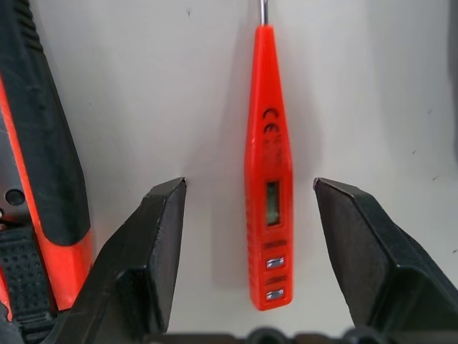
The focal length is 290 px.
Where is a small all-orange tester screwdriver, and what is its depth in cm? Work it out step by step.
Location: (269, 185)
Edges: (245, 155), (290, 154)
Apparent size = √((290 − 245)² + (155 − 154)²) = 45 px
True size ≈ 1.6 cm
Distance from the camera = focal length × true size / apparent size = 290 × 1.6 / 45 = 10.3 cm
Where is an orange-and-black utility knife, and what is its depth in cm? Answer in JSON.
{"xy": [36, 180], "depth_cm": 8.4}
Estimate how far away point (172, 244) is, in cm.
8.6
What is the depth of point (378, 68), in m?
0.11
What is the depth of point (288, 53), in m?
0.10
